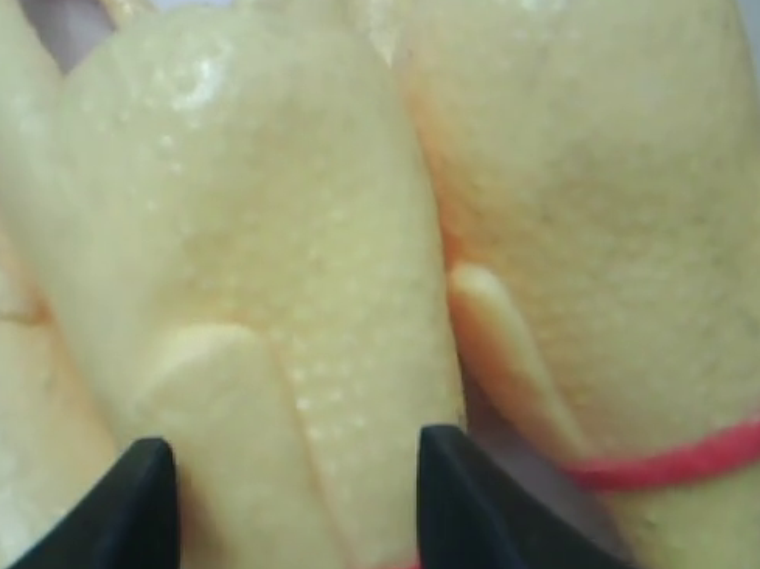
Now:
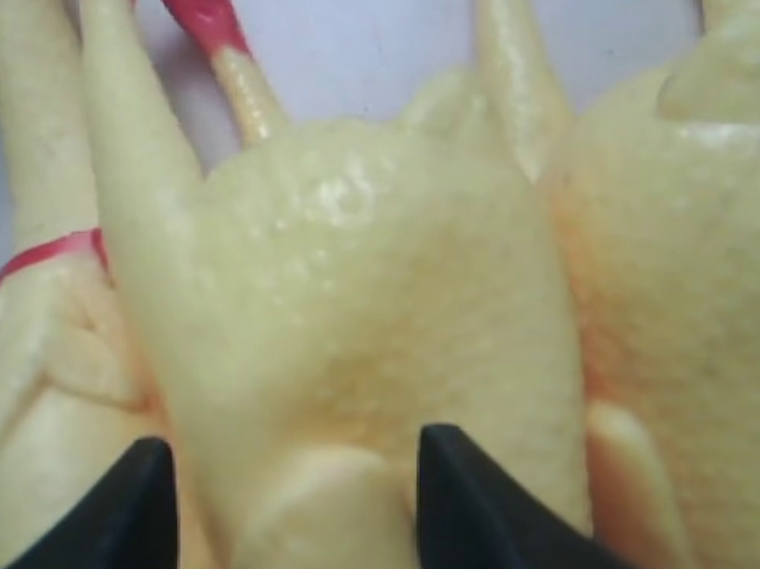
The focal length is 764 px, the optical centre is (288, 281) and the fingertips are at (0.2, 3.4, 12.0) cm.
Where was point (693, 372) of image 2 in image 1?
[534, 221]
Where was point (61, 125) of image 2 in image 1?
out of view
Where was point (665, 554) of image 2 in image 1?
[531, 390]
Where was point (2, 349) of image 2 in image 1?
out of view
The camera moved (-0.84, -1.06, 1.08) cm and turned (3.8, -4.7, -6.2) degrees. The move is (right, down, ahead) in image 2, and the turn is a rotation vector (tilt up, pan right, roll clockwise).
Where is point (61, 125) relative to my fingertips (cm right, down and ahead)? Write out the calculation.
Same point in image 1: out of view, so can't triangulate
Depth ≈ 18.5 cm
Right of the camera = (x - centre x) * depth / focal length = (61 - 288) * 18.5 / 764 = -5.5 cm
Down from the camera = (y - centre y) * depth / focal length = (125 - 281) * 18.5 / 764 = -3.8 cm
From the fingertips = (right, down, depth) - fingertips = (-5.5, -3.8, 18.5) - (0.2, 3.4, 12.0) = (-5.7, -7.2, 6.5) cm
Between the fingers? no
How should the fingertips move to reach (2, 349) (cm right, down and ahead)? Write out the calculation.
Same point in image 1: out of view, so can't triangulate
Depth ≈ 15.2 cm
Right of the camera = (x - centre x) * depth / focal length = (2 - 288) * 15.2 / 764 = -5.7 cm
Down from the camera = (y - centre y) * depth / focal length = (349 - 281) * 15.2 / 764 = 1.4 cm
From the fingertips = (right, down, depth) - fingertips = (-5.7, 1.4, 15.2) - (0.2, 3.4, 12.0) = (-5.9, -2.0, 3.2) cm
Between the fingers? no
